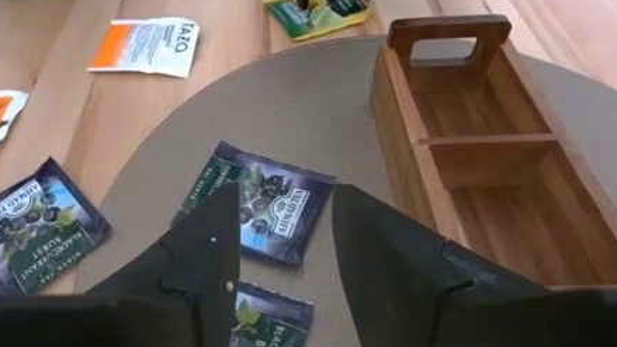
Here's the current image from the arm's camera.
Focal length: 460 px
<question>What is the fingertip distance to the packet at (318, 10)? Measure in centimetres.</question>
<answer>30.2</answer>
